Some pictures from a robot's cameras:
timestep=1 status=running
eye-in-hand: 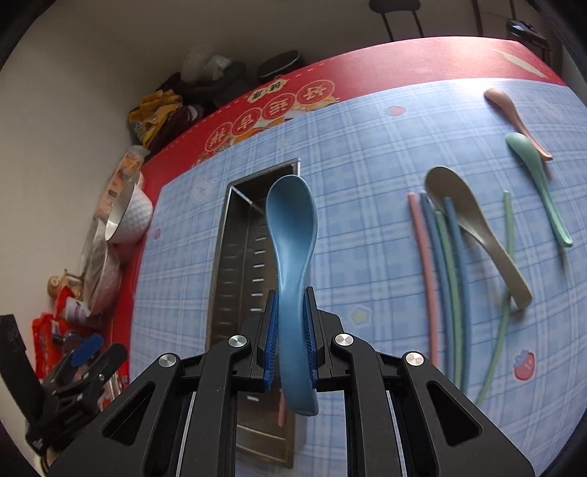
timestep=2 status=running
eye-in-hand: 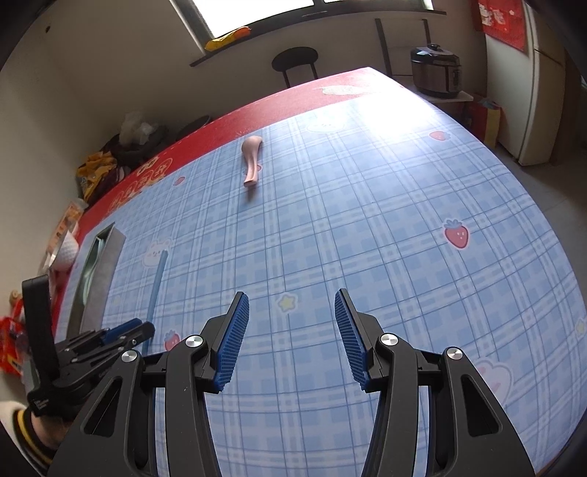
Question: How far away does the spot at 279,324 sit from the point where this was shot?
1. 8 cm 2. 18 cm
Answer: 2.

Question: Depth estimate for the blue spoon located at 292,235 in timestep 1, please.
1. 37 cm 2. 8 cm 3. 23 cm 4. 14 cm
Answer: 4.

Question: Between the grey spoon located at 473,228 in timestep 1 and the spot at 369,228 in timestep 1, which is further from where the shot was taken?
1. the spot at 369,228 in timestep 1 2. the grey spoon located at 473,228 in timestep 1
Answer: 1.

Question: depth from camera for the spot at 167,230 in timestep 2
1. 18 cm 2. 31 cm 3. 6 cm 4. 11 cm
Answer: 2.

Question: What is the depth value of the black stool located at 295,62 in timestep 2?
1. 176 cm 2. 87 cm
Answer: 2.

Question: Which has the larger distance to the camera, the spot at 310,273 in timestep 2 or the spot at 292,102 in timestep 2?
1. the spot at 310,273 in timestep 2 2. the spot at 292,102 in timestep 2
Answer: 2.

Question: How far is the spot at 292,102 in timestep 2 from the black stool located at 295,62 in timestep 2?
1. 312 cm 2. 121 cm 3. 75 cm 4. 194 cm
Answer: 3.

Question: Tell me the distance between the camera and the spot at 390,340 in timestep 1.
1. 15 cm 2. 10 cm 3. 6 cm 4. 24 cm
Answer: 1.

